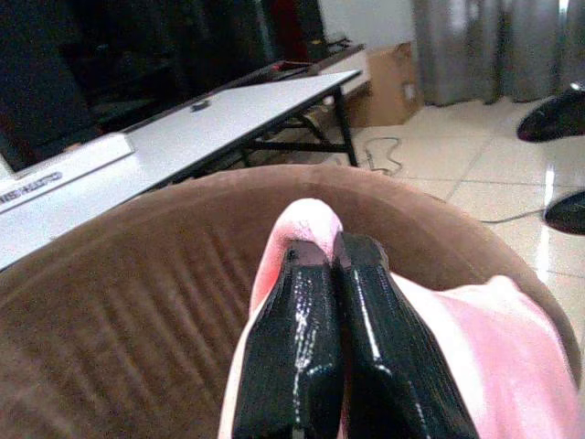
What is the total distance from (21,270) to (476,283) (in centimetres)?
61.3

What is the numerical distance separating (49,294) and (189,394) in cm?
24.1

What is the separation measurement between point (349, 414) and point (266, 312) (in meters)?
0.023

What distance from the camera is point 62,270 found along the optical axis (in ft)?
1.730

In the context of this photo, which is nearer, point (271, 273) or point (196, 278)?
point (271, 273)

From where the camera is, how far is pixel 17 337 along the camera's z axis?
484 mm

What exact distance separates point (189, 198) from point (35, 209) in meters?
0.449

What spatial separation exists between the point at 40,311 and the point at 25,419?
0.423 ft

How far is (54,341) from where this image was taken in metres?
0.494

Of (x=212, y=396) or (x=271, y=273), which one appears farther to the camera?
(x=212, y=396)

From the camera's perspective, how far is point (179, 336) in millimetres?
537

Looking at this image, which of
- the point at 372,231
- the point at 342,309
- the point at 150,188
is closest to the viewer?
the point at 342,309

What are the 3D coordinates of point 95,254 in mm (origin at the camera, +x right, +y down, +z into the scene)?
(-289, 51, 541)

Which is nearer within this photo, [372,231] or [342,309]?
[342,309]

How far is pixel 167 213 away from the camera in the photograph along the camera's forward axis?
0.572 meters

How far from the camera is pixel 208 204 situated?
0.575m

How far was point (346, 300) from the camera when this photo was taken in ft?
0.230

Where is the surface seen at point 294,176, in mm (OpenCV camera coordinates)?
(1, -69, 588)

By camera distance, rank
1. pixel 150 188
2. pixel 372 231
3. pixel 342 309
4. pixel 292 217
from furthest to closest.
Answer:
pixel 150 188, pixel 372 231, pixel 292 217, pixel 342 309

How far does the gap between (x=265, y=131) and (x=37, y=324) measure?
1.908 ft

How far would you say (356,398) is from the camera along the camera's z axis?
0.205 ft

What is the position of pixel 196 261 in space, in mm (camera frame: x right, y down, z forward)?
(-145, 61, 552)

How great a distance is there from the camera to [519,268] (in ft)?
1.430
